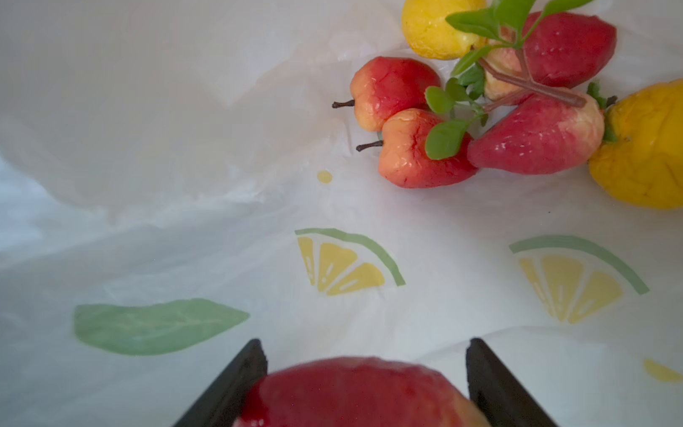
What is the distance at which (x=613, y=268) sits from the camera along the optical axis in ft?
0.54

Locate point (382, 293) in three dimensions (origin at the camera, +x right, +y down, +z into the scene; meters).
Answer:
(0.034, 0.059, 0.226)

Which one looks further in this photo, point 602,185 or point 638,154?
point 602,185

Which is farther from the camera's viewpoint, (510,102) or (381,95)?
(381,95)

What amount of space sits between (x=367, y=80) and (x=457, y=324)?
7.10 inches

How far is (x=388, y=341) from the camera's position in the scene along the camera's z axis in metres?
0.22

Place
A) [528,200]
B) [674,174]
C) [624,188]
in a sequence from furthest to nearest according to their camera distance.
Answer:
[528,200], [624,188], [674,174]

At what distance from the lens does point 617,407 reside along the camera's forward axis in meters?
0.16

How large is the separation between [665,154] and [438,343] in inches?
6.61

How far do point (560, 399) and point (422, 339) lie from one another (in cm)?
8.8

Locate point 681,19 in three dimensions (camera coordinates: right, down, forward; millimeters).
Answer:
(226, -121, 160)

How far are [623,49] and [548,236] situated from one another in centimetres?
13.2

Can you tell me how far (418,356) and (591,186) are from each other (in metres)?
0.16

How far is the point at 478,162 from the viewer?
0.597 feet

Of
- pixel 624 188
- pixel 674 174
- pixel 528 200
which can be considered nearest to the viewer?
pixel 674 174

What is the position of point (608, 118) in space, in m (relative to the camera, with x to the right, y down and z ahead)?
(0.162, -0.054, 0.154)

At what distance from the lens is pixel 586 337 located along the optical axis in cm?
16.8

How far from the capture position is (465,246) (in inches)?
8.03

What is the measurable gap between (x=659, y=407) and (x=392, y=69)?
0.26 metres

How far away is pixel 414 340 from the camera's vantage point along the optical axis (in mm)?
212

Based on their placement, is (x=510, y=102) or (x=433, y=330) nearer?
(x=510, y=102)

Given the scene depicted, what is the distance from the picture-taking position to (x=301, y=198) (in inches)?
10.64

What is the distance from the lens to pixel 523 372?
0.594 ft
